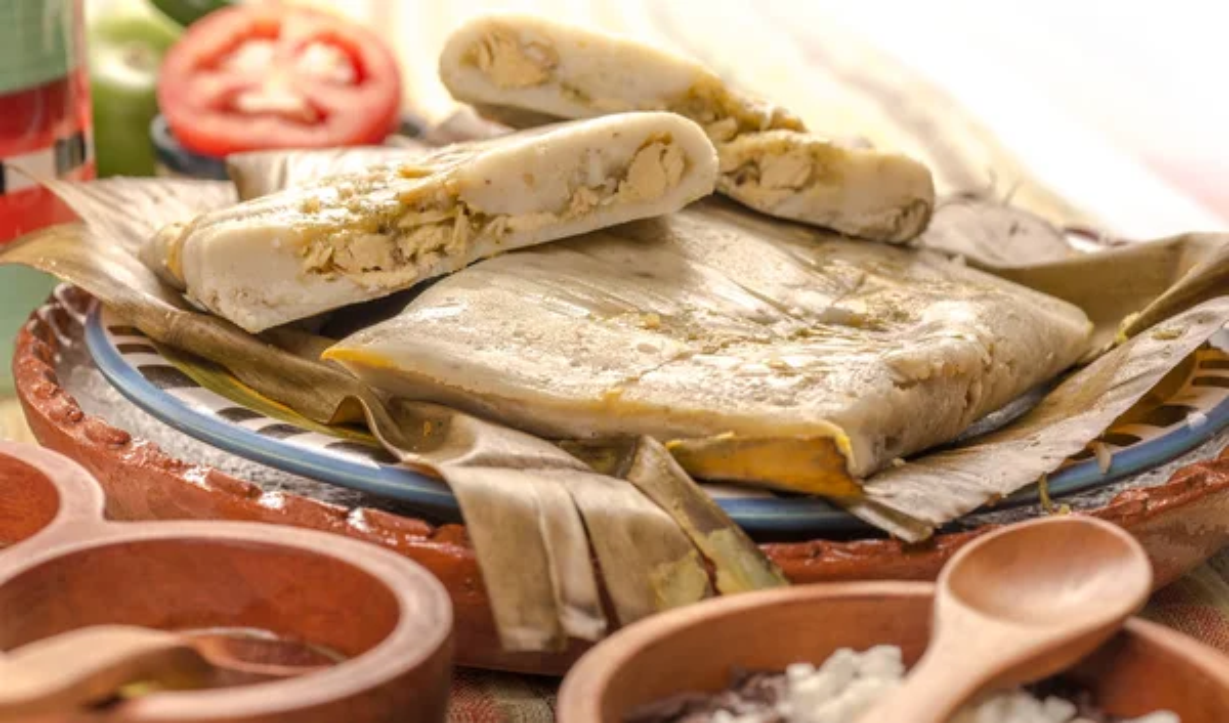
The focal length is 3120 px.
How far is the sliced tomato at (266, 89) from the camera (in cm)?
84.8
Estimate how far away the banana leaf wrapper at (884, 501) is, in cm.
67.5
